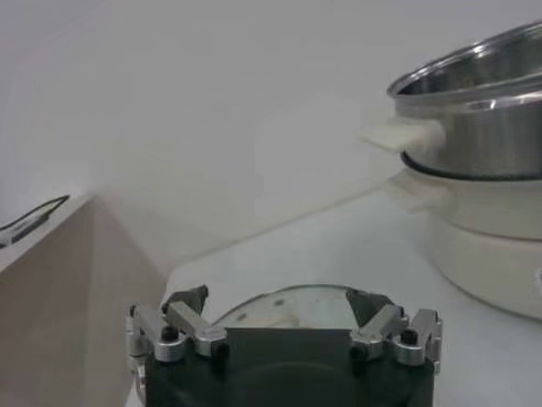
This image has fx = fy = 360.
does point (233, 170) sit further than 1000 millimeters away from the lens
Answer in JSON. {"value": false}
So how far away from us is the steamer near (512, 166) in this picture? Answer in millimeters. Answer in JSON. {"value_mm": 274}
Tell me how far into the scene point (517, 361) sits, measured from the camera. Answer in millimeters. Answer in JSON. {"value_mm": 305}
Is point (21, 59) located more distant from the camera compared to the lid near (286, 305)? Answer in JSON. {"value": true}
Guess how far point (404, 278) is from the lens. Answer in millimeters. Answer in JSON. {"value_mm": 447}
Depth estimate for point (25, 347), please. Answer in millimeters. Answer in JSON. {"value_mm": 774}
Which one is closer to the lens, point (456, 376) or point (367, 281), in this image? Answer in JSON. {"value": "point (456, 376)"}
